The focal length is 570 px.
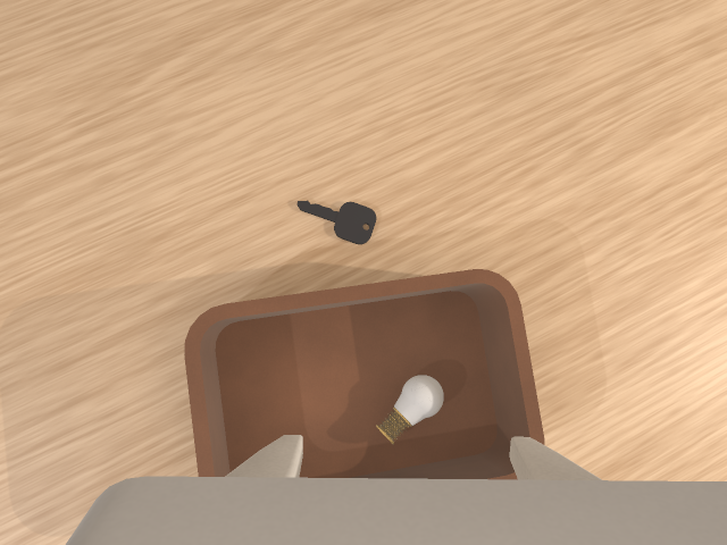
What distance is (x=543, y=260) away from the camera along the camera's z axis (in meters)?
0.334

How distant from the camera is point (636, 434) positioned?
32.8 cm

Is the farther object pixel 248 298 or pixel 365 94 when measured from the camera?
pixel 365 94

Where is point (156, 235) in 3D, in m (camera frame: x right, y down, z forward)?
(-0.114, -0.020, 0.312)

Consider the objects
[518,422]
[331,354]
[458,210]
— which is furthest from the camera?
[458,210]

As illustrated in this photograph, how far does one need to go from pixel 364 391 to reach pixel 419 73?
0.619 feet

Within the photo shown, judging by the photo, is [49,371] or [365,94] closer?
[49,371]

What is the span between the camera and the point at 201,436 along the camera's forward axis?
25.5 centimetres

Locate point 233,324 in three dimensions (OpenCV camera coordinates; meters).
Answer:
(-0.070, 0.028, 0.308)

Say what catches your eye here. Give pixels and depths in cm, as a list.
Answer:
- tray [365, 378]: 31.2 cm
- key [345, 219]: 32.0 cm
- bulb [412, 405]: 29.4 cm

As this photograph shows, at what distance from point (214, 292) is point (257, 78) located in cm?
12.5

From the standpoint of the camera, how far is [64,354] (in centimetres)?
30.0

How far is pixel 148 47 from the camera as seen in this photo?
323 mm

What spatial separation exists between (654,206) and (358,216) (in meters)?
0.182

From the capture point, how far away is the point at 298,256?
319 mm

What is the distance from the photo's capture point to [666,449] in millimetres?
329

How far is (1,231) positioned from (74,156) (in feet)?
0.180

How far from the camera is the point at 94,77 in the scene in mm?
318
